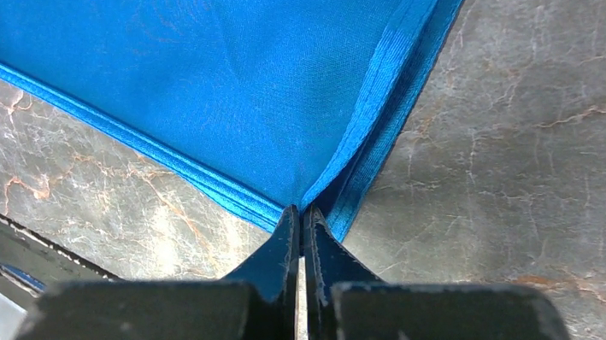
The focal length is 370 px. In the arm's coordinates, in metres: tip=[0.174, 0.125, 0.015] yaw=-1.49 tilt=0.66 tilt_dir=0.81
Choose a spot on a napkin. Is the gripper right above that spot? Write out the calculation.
Napkin: pixel (202, 61)
Spot straight below the gripper: (314, 204)
Error right in the image ≈ -0.053 m
Error up in the image ≈ 0.055 m
Image right, in the arm's axes = (cos(yaw), sin(yaw)) = (cos(-1.49), sin(-1.49)) = (0.081, -0.997)
Image up, in the arm's axes = (-sin(yaw), cos(yaw)) = (0.997, 0.081)
Move = error right * image right + error up * image up = -0.053 * (0.081, -0.997) + 0.055 * (0.997, 0.081) = (0.051, 0.057) m
New position = tip + move = (0.174, 0.125) + (0.051, 0.057) = (0.225, 0.182) m
Length of the move = sqrt(0.051^2 + 0.057^2) = 0.076 m
Lined up (within 0.02 m)? 0.076 >= 0.02, so no
